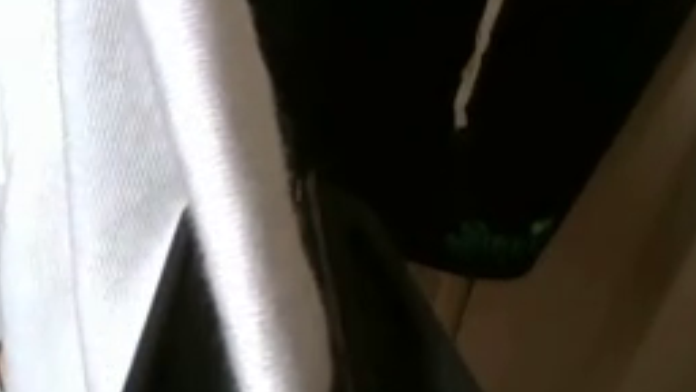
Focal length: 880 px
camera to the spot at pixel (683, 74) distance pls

~745 mm

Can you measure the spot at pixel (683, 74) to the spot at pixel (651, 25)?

~64 mm

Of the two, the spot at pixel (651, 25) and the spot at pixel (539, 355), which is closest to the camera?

the spot at pixel (651, 25)

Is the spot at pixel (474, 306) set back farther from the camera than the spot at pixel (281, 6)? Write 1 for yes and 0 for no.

1

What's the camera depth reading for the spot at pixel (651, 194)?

~826 mm

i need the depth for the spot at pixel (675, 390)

~919 mm

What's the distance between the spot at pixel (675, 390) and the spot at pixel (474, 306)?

~278 mm

